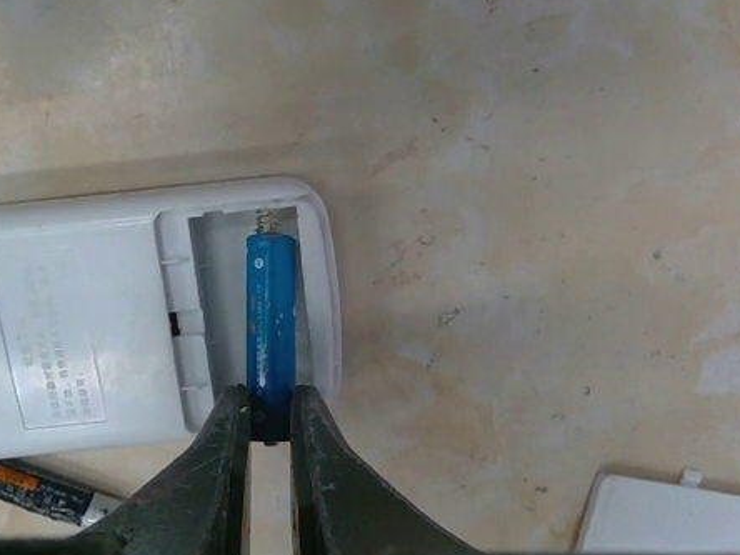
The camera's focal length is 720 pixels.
### From where this photo was taken, how far away is the blue battery located at (x=269, y=317) in centimetres? Format: JSON
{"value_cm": 14.3}

### Could you estimate how far the dark battery located at (x=30, y=487) is from the camera in centimetres? Format: JSON
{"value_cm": 16.0}

### Which sits further from the lens, the white battery cover located at (x=680, y=514) or the spot at (x=9, y=150)? Format: JSON
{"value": "white battery cover located at (x=680, y=514)"}

